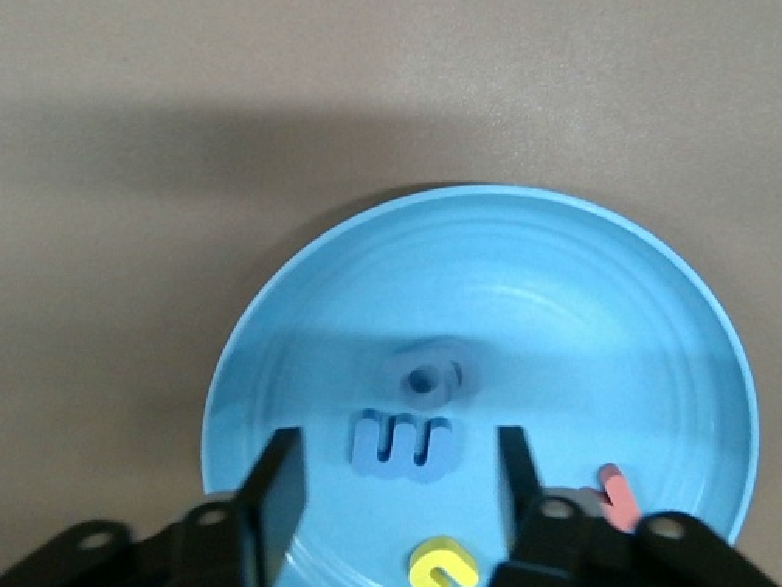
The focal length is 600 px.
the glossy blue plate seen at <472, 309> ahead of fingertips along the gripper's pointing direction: 0.065 m
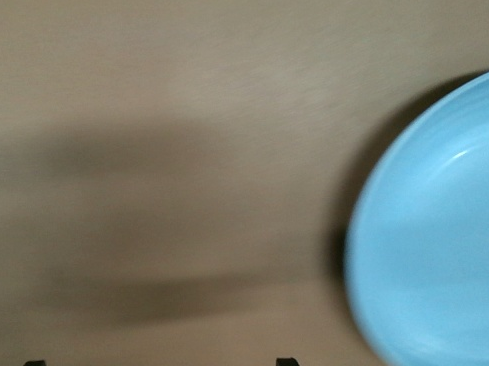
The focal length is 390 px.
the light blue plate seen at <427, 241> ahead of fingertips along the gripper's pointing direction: 0.072 m
